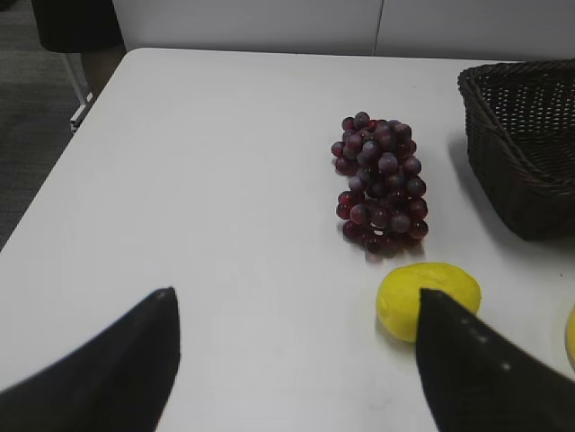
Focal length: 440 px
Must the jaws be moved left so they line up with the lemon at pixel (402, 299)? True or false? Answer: false
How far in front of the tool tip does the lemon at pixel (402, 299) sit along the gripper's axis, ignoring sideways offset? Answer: approx. 16.6 centimeters
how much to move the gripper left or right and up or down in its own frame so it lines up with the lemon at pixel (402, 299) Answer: 7.6 centimeters right, 10.0 centimeters down
